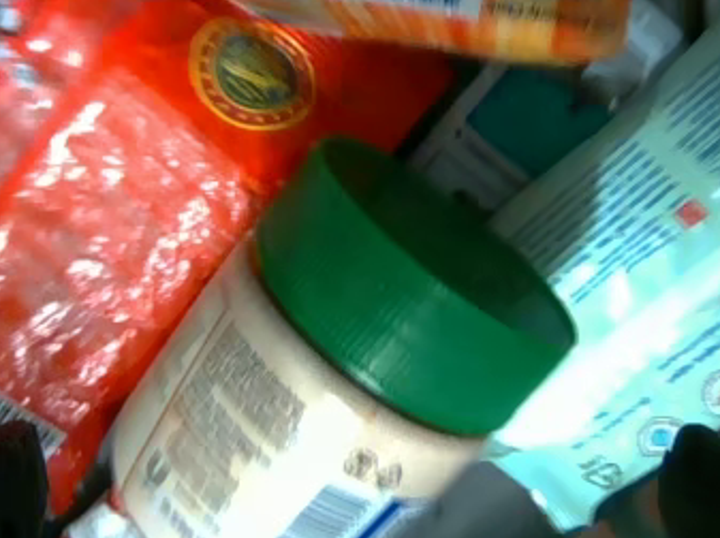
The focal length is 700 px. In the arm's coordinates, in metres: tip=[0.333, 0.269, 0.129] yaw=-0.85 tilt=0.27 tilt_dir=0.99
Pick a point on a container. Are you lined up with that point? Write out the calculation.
Container: pixel (372, 334)
Spot straight below the gripper: (352, 387)
Offset right in the picture ≈ 0.003 m
Offset up in the picture ≈ 0.009 m
Picture right, in the arm's axes = (cos(yaw), sin(yaw)) = (cos(-0.85), sin(-0.85)) = (0.660, -0.751)
Picture up, in the arm's axes = (-sin(yaw), cos(yaw)) = (0.751, 0.660)
Move = offset right × picture right + offset up × picture up = 0.003 × (0.660, -0.751) + 0.009 × (0.751, 0.660) = (0.009, 0.004) m
Target = tip + move = (0.333, 0.269) + (0.009, 0.004) = (0.342, 0.273) m
Distance to move = √(0.009² + 0.004²) = 0.010 m
Lined up (within 0.02 m)? 0.010 < 0.02, so yes
